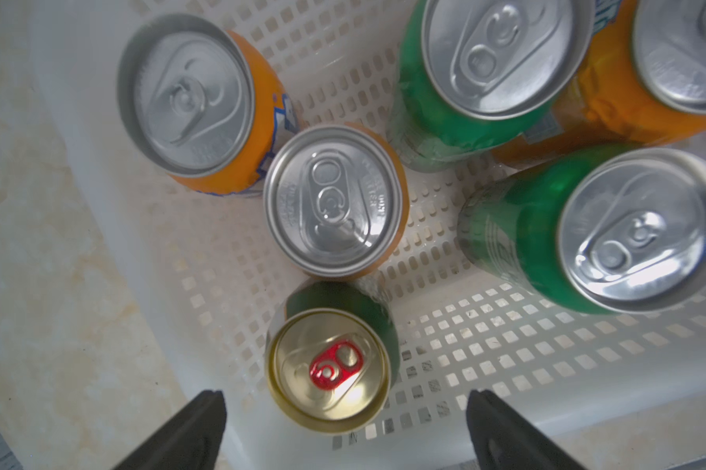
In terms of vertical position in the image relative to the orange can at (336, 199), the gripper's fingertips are further down.
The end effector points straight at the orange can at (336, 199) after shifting 0.0cm right and 5.6cm up.
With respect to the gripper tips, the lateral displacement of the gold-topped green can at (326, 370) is 0.4cm left.
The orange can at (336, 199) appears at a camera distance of 10.2cm.
